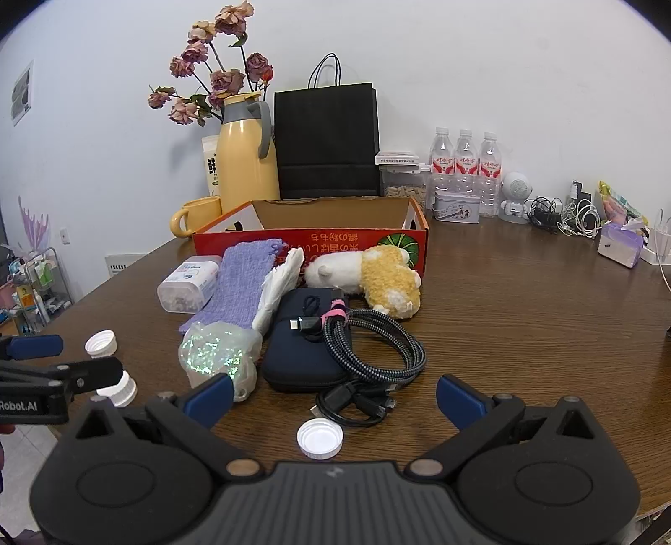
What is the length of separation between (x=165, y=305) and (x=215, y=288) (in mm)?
71

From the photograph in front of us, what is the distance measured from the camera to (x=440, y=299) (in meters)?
0.367

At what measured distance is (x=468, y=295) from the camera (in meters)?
0.372

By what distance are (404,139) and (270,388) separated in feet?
2.416

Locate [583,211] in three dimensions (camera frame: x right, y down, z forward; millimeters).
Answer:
(656, -240, 607)

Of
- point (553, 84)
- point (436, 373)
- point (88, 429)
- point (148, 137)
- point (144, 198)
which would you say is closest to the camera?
point (88, 429)

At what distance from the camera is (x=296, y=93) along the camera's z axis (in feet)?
2.098

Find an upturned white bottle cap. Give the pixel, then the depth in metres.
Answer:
(320, 438), 0.194 metres

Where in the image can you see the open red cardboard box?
[310, 243]

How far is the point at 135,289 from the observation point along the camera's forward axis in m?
0.439

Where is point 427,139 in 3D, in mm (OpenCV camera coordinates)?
(241, -430, 718)

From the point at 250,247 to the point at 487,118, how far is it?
27.94 inches

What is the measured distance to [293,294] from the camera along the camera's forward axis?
314 mm

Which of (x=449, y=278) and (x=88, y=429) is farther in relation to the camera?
(x=449, y=278)

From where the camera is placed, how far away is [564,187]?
0.670 metres

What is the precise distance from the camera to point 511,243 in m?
0.553

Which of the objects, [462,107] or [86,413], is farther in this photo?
[462,107]

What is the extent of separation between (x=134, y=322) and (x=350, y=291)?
0.932ft

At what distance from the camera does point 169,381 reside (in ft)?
0.835
